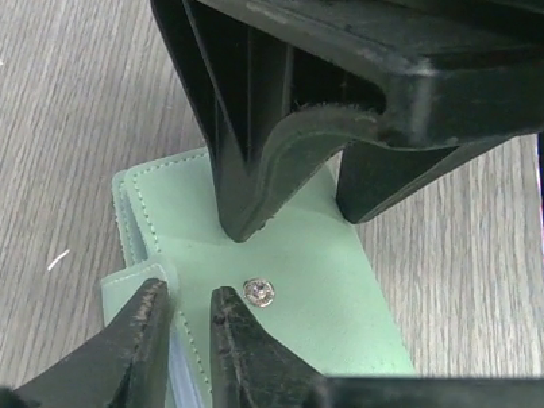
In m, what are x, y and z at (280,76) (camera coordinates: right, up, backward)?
(0.001, 0.026, -0.124)

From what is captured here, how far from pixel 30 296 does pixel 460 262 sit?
6.04 inches

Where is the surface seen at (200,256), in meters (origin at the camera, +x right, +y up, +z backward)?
(-0.022, -0.016, -0.175)

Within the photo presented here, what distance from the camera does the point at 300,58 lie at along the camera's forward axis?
9.9 cm

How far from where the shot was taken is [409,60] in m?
0.067

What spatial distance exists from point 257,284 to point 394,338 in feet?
0.159

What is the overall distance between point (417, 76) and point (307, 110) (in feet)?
0.092

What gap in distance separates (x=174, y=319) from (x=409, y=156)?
0.079 m

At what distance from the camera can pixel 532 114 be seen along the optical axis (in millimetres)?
73

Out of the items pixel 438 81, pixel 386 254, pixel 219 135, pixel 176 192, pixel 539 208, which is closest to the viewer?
pixel 438 81

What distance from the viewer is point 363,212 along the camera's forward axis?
0.183 m

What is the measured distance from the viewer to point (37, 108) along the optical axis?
21.1 cm

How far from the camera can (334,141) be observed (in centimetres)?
11.6

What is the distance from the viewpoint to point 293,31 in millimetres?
85

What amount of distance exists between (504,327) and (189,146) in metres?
0.130

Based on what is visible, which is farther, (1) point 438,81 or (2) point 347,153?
(2) point 347,153

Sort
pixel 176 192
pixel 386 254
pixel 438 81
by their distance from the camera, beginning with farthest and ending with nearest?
pixel 386 254 → pixel 176 192 → pixel 438 81

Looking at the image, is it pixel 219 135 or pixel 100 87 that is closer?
pixel 219 135

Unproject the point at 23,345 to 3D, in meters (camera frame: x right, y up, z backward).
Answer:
(-0.079, -0.045, -0.177)

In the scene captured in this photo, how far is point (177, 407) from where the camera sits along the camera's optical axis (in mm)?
171

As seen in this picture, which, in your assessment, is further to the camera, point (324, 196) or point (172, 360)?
point (324, 196)

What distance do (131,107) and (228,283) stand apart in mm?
87

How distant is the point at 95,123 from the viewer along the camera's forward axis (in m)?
0.214
